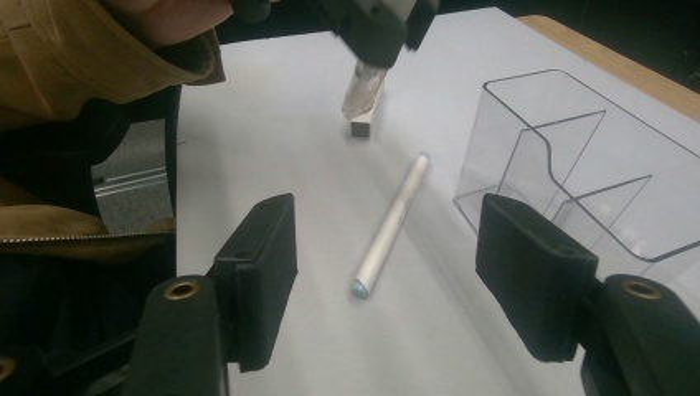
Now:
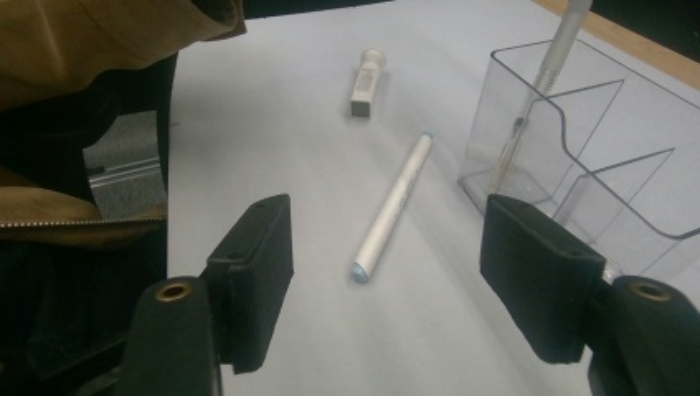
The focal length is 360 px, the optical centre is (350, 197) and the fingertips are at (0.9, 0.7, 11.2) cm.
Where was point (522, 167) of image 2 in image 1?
[514, 187]
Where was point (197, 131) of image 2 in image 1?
[202, 146]
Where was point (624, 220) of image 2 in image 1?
[605, 244]
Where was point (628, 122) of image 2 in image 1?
[608, 151]
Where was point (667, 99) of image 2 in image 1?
[643, 131]
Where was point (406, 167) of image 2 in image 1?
[404, 186]
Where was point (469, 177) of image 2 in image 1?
[464, 196]
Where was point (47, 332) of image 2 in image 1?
[62, 346]
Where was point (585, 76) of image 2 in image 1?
[568, 108]
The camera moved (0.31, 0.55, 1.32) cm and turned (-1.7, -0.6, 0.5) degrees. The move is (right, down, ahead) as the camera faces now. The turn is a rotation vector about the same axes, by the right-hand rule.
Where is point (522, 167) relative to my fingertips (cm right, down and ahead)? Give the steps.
Match in image 1: (514, 187)
Lens distortion: small
Without the rotation = (514, 187) rotated by (1.7, 0.6, -0.5) degrees = (519, 175)
Disparity in y = 175 - 167 = 8 px, too small to triangulate
Estimated depth ~ 20.1 cm
Right of the camera = (x - centre x) * depth / focal length = (522 - 350) * 20.1 / 360 = 9.6 cm
Down from the camera = (y - centre y) * depth / focal length = (167 - 197) * 20.1 / 360 = -1.7 cm
From the fingertips = (right, down, depth) - fingertips = (9.6, -1.7, 20.1) - (0.9, 0.7, 11.2) = (8.7, -2.4, 8.9) cm
Between the fingers? no
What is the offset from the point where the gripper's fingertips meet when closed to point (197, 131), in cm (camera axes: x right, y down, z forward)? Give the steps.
Match in image 1: (202, 146)
Lens distortion: small
Without the rotation = (202, 146) rotated by (1.7, 0.6, -0.5) degrees = (205, 137)
Disparity in x = 205 - 197 = 8 px, too small to triangulate
Estimated depth ~ 32.1 cm
Right of the camera = (x - centre x) * depth / focal length = (197 - 350) * 32.1 / 360 = -13.6 cm
Down from the camera = (y - centre y) * depth / focal length = (131 - 197) * 32.1 / 360 = -5.9 cm
From the fingertips = (right, down, depth) - fingertips = (-13.6, -5.9, 32.1) - (0.9, 0.7, 11.2) = (-14.5, -6.6, 20.9) cm
Between the fingers? no
